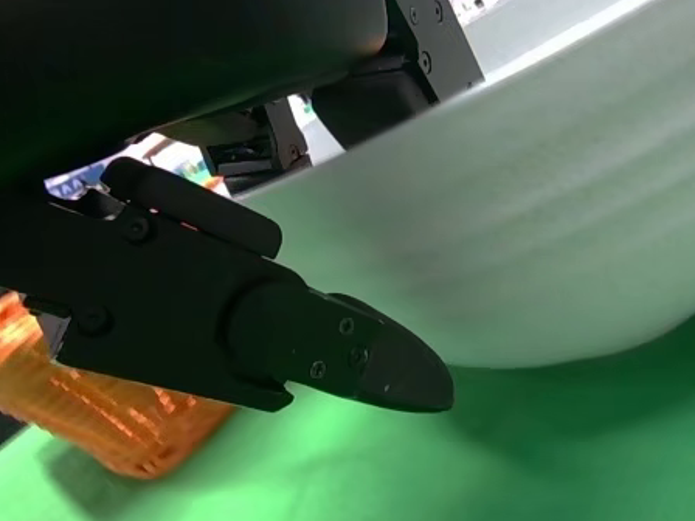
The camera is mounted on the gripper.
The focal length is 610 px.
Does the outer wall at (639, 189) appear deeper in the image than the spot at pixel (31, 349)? no
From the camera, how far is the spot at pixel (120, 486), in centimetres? ~28.1 cm
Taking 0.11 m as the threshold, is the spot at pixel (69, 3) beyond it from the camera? no
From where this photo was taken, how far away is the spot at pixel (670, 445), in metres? ~0.137 m
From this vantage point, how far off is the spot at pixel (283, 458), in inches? ~8.9 in
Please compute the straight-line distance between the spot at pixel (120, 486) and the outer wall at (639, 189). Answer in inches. ~10.0 in
